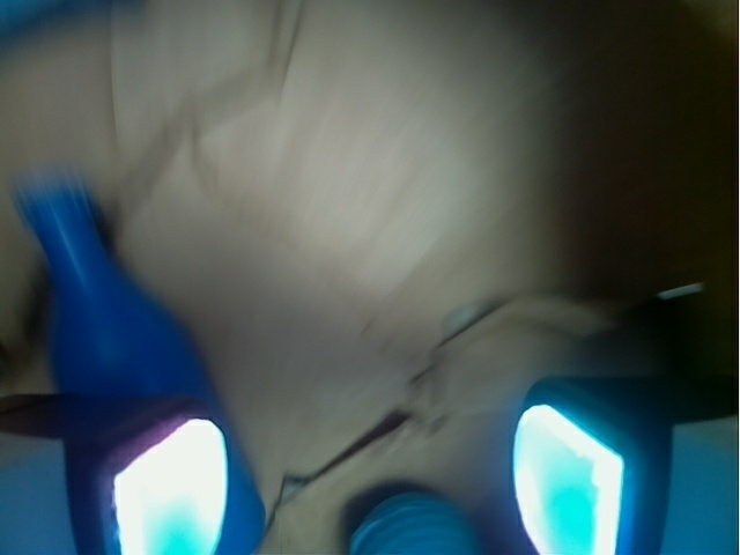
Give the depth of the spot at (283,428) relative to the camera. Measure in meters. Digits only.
0.120
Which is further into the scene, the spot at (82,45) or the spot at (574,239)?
spot at (574,239)
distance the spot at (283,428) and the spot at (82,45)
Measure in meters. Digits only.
0.124
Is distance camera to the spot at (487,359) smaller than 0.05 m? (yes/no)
No.
